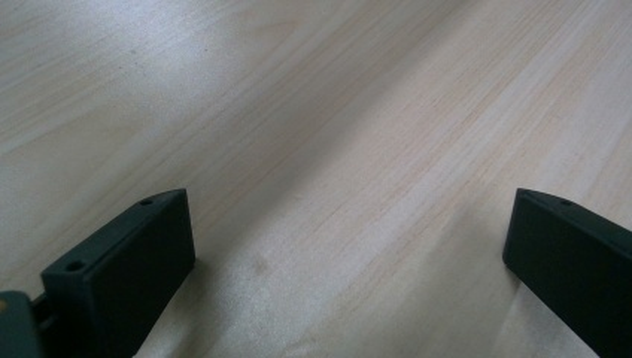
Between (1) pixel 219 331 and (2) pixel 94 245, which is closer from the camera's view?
(2) pixel 94 245

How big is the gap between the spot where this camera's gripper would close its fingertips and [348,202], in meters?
0.013

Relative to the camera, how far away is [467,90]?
153 mm

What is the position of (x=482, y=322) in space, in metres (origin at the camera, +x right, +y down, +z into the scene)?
(0.055, 0.048, 0.107)

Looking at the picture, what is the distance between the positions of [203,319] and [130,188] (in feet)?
0.199

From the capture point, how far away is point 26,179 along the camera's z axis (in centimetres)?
13.0

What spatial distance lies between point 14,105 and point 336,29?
0.521ft

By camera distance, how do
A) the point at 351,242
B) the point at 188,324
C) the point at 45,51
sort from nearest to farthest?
the point at 188,324
the point at 351,242
the point at 45,51

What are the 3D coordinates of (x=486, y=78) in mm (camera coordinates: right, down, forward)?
(83, -49, 157)

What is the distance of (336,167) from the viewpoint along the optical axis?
13.4 cm

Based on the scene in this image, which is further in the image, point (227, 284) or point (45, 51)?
point (45, 51)

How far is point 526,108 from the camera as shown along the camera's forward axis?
14.8 centimetres

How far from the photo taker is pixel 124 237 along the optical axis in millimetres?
67

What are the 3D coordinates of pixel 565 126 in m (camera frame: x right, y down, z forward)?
(0.112, -0.024, 0.144)

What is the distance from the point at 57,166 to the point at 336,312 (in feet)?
0.416

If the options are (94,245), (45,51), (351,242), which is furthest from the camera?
(45,51)

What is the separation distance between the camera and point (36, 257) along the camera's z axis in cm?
11.5

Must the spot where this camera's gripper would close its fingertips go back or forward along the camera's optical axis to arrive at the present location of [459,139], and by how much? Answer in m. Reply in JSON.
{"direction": "forward", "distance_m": 0.026}

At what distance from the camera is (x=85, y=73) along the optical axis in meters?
0.158

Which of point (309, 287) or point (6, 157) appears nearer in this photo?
point (309, 287)

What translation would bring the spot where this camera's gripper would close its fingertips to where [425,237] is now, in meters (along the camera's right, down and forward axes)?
(0.031, 0.014, 0.006)

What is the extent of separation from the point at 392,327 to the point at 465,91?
112mm

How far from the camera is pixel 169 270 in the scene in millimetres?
80

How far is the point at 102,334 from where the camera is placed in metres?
0.058

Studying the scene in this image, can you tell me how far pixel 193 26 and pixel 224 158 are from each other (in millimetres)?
90

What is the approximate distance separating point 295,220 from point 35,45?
0.551ft

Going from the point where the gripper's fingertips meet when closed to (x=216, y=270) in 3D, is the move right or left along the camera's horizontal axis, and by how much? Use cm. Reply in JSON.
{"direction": "left", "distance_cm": 4.2}
